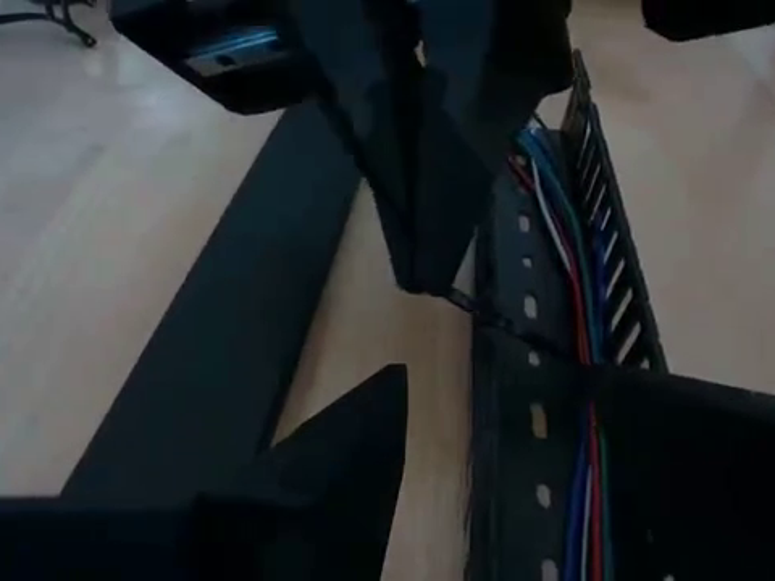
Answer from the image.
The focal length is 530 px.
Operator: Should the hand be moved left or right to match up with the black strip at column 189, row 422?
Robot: left
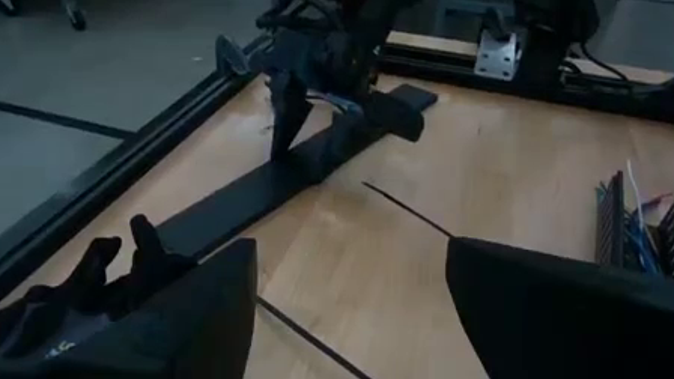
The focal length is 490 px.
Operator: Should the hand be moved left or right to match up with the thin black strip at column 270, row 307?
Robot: left
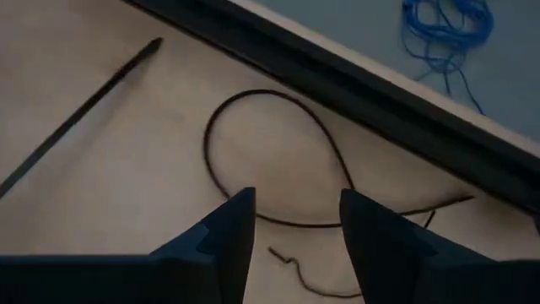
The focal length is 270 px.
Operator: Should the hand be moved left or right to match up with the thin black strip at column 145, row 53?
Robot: left
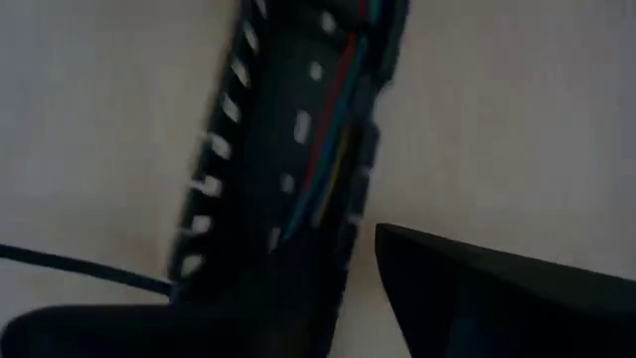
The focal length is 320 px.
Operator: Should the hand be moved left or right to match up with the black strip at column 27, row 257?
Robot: left
